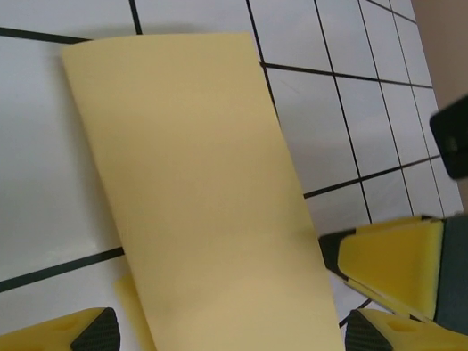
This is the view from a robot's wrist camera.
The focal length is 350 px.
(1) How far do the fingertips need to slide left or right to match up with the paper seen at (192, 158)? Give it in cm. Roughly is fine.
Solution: 2 centimetres left
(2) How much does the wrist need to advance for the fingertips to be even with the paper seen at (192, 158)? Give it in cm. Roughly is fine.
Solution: 9 centimetres
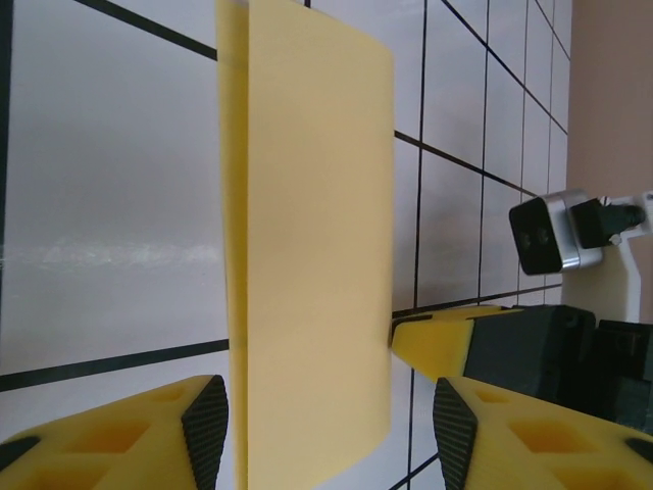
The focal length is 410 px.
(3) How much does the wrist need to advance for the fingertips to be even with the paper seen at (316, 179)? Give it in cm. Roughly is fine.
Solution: 10 centimetres
